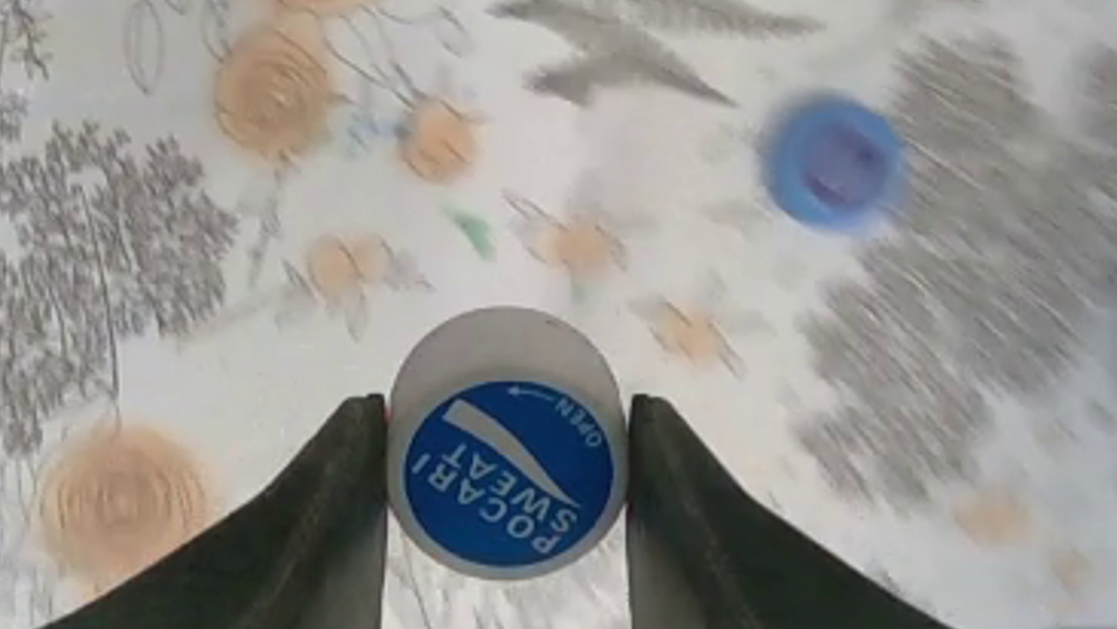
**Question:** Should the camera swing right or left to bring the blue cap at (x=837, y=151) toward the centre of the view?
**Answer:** right

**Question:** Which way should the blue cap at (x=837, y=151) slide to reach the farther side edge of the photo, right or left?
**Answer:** left

